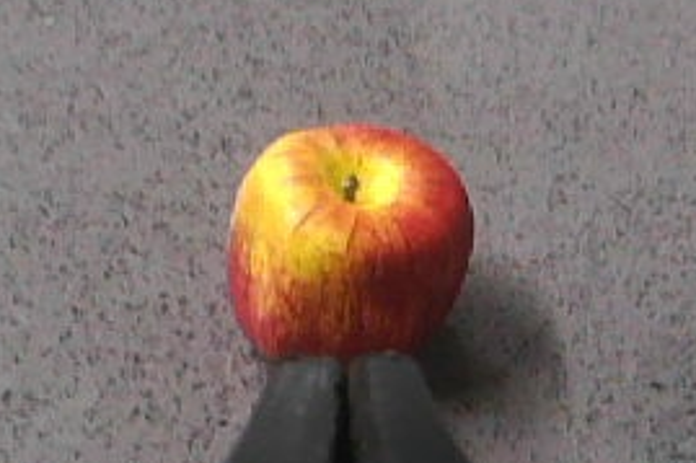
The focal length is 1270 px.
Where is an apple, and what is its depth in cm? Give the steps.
Pixel: (353, 228)
Endpoints: (231, 241), (472, 241)
Apparent size = 472 - 231 = 241 px
Real size ≈ 6.9 cm
Distance from the camera = focal length · real size / apparent size = 1270 · 6.9 / 241 = 36.4 cm
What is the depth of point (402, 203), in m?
0.35
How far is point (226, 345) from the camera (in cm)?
39.2
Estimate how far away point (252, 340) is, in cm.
37.0
